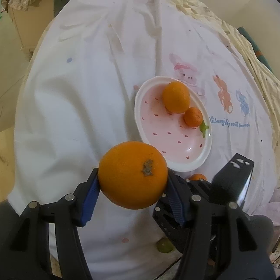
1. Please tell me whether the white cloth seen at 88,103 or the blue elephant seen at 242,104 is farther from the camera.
blue elephant
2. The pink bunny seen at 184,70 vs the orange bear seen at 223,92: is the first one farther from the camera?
No.
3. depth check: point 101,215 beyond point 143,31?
No.
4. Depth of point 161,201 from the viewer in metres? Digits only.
0.164
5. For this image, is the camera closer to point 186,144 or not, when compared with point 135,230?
No.
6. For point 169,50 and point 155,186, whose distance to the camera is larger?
point 169,50
